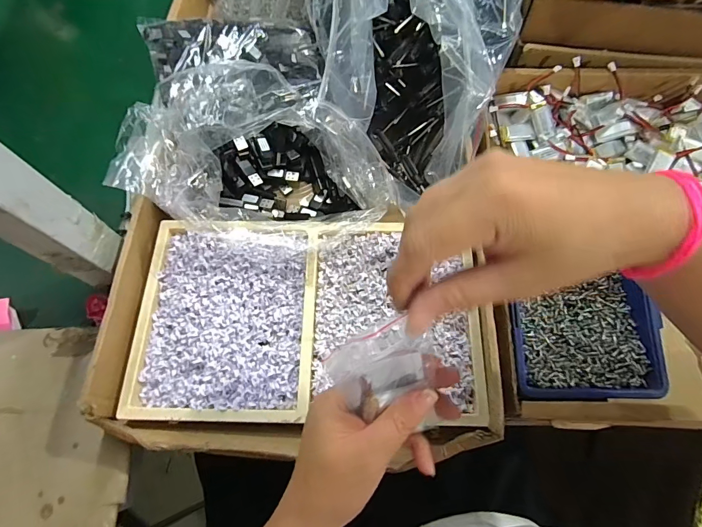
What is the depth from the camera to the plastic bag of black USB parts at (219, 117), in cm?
39.3
